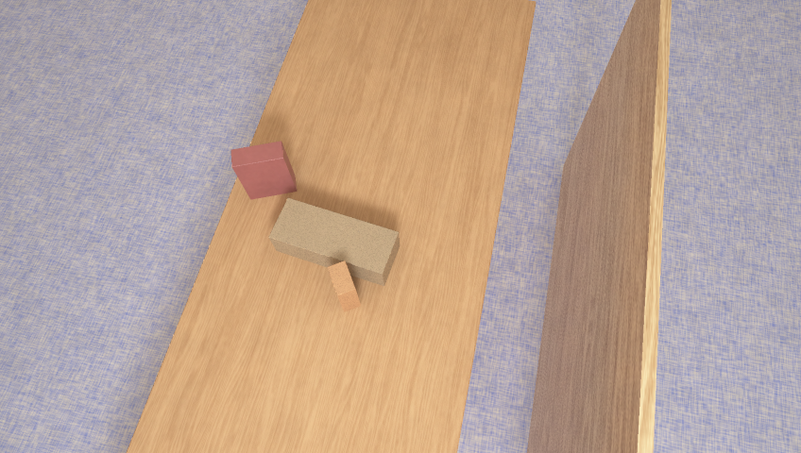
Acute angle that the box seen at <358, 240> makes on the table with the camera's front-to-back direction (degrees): 67°
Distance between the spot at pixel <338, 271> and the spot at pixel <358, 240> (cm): 8.3cm
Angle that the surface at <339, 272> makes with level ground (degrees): 0°
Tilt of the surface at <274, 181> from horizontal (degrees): 90°
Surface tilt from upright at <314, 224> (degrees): 90°
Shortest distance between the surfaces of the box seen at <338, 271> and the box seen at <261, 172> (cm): 21.9cm
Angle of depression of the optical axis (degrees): 65°
